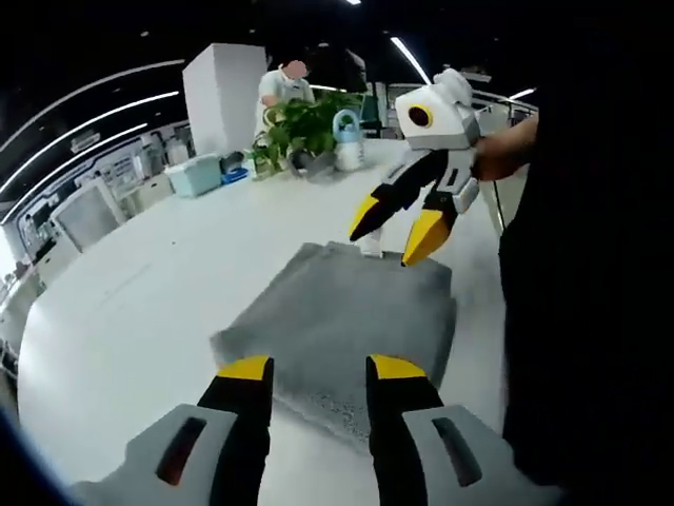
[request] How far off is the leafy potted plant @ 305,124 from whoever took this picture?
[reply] 60.5 cm
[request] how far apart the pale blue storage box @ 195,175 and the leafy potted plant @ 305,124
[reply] 42.5 cm
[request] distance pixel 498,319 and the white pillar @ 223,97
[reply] 354.8 cm
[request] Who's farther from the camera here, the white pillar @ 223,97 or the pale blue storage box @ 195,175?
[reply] the white pillar
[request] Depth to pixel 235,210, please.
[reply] 50.7 cm
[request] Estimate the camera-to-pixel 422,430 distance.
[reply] 4.6 cm
